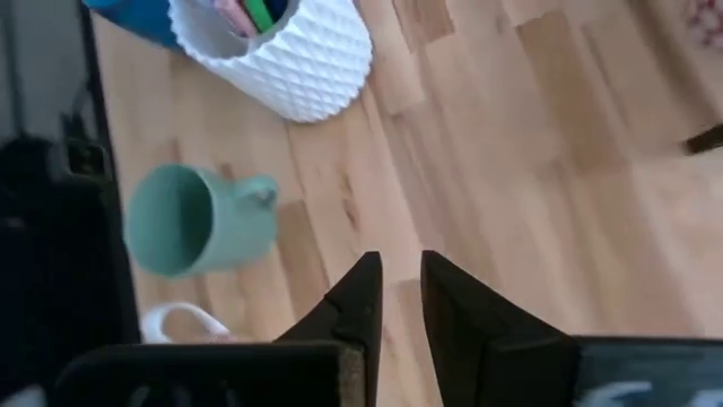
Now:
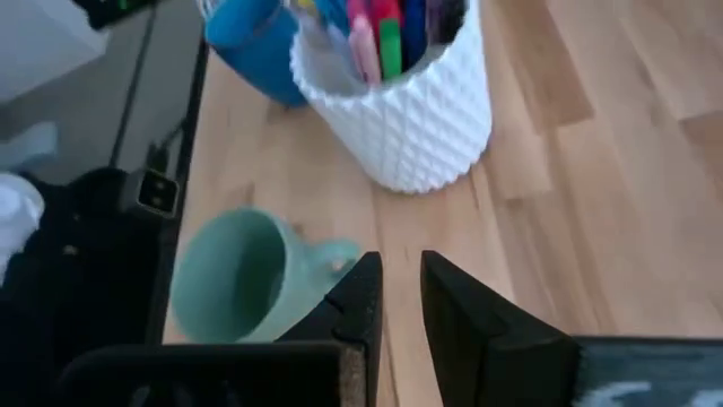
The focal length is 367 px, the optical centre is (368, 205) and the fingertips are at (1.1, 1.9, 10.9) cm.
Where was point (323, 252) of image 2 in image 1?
[249, 188]
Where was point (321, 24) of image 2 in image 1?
out of view
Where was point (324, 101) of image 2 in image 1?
[210, 63]
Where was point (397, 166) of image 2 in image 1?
[293, 104]
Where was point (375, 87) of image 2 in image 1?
[252, 44]
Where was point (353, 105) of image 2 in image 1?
[234, 64]
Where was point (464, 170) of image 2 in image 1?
[354, 94]
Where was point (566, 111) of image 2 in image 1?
[432, 28]
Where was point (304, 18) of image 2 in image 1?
out of view
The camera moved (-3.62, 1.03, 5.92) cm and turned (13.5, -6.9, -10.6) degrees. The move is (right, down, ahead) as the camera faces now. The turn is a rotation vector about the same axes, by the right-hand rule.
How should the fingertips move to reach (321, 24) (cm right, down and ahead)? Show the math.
Match in image 1: out of view, so can't triangulate
Depth by eye: about 23.3 cm
Right of the camera = (x - centre x) * depth / focal length = (321 - 368) * 23.3 / 367 = -3.0 cm
Down from the camera = (y - centre y) * depth / focal length = (24 - 205) * 23.3 / 367 = -11.5 cm
From the fingertips = (right, down, depth) - fingertips = (-3.0, -11.5, 23.3) - (1.1, 1.9, 10.9) = (-4.1, -13.4, 12.4) cm
Between the fingers? no
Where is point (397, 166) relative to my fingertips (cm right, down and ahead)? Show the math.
Match in image 1: (293, 104)
Lens distortion: small
With the camera's turn undone = (293, 104) rotated by (-13.5, 6.9, 10.6) degrees = (351, 186)
Shift in x = 351 - 397 = -46 px
Pixels from centre = 351 - 368 = -17 px
Depth = (focal length * move right - pixels from centre * move ahead) / shift = (367 * (-3.62) - (-17) * 5.92) / (-46) = (-1328.54 - (-100.64)) / (-46) = -1227.9 / (-46) = 26.7 cm
Right of the camera = (x - centre x) * depth / focal length = (397 - 368) * 26.7 / 367 = 2.1 cm
Down from the camera = (y - centre y) * depth / focal length = (166 - 205) * 26.7 / 367 = -2.8 cm
From the fingertips = (right, down, depth) - fingertips = (2.1, -2.8, 26.7) - (1.1, 1.9, 10.9) = (1.0, -4.7, 15.8) cm
Between the fingers? no
